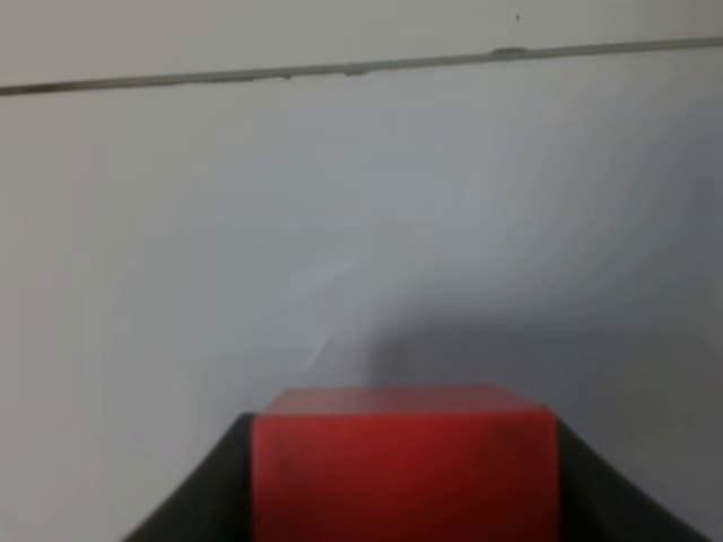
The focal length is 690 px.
(1) What is the distance between point <131, 175> and point <296, 180>, measured point to point?
a: 0.025 m
b: 0.014 m
c: 0.047 m
Solution: c
(2) What's the depth of point <572, 349> in this frame?
a: 0.335 m
b: 0.156 m
Solution: b
(3) distance from camera to point <615, 229>?
a: 0.249 m
b: 0.153 m
Solution: b
(4) Q: distance between point <219, 425> and point <615, 229>?
a: 0.040 m
b: 0.107 m
c: 0.065 m
d: 0.024 m
Solution: b
(5) Point <79, 258> from point <572, 349>, distance?
a: 0.071 m
b: 0.131 m
Solution: b
(6) What's the range from the camera to point <219, 425>?
a: 0.087 m
b: 0.176 m
Solution: b
(7) Work out how far point <131, 175> is from the camera's viewpoint.
a: 0.116 m
b: 0.186 m
c: 0.072 m
Solution: b
